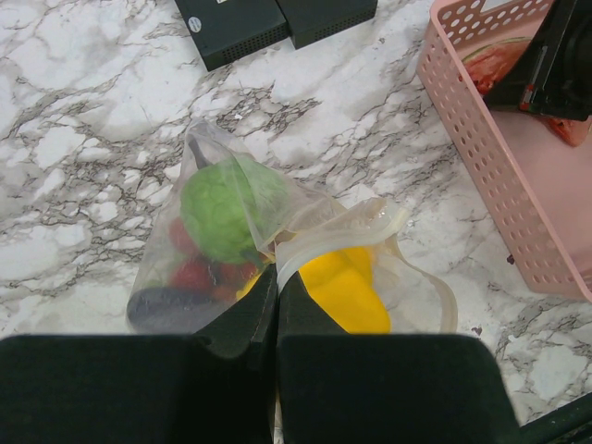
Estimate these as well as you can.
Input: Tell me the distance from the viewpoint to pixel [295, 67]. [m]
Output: about 0.405 metres
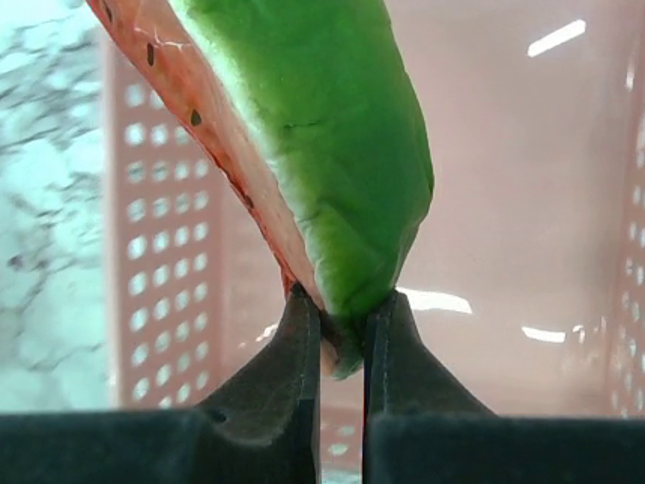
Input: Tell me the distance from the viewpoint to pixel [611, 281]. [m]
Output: about 0.256 metres
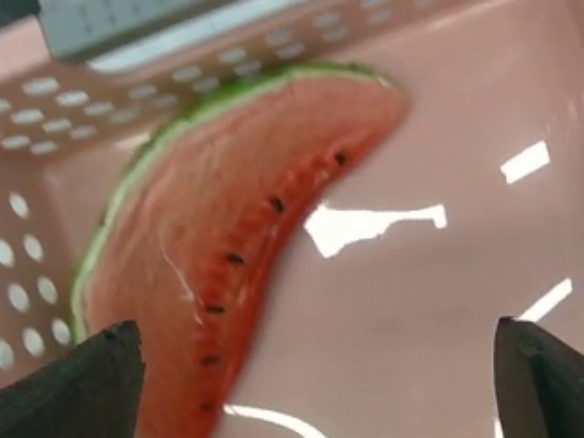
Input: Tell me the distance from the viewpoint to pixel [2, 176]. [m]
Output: about 0.243 metres
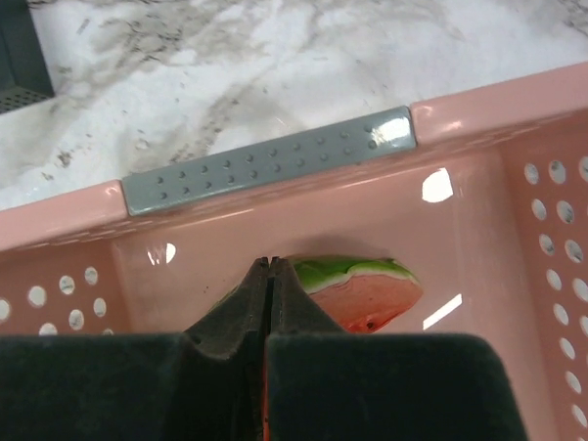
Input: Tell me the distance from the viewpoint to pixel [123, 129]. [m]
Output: about 0.186 metres
